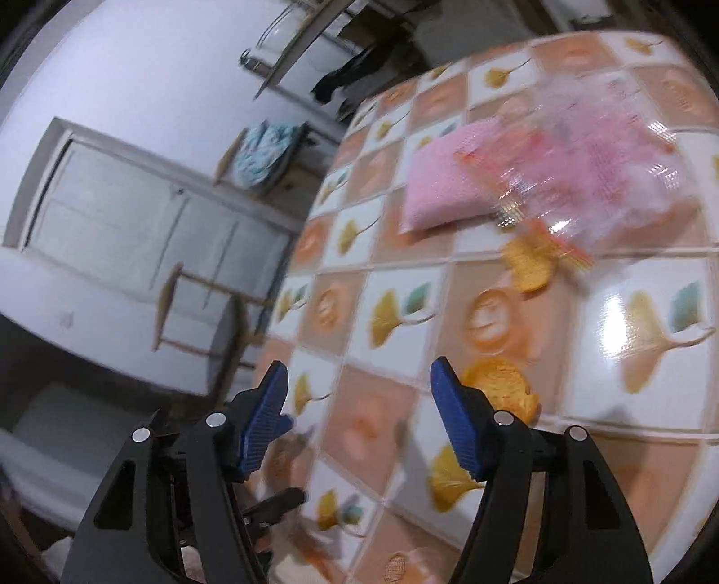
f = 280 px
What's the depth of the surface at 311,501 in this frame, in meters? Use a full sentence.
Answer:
The surface at 311,501 is at a depth of 0.23 meters.
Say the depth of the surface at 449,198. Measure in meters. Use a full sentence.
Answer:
Along the camera's viewing axis, the surface at 449,198 is 0.19 meters out.
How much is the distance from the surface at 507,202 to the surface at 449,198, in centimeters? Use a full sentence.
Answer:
The real-world distance between the surface at 507,202 and the surface at 449,198 is approximately 6 centimeters.
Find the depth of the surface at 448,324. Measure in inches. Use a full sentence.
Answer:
The range from the camera to the surface at 448,324 is 8 inches.
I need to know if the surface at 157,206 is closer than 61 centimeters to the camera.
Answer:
Nope
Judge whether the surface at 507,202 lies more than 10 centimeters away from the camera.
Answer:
Yep
